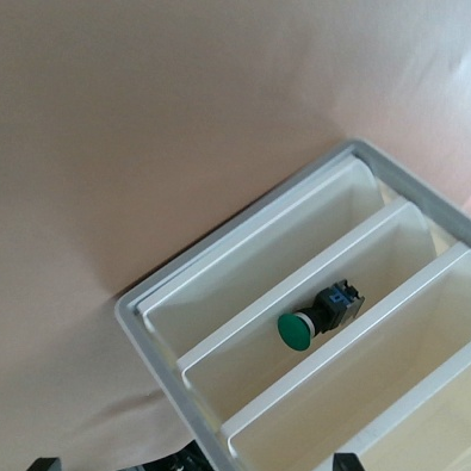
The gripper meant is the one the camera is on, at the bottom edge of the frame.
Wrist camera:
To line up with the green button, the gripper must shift right.
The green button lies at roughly 434 millimetres from the camera.
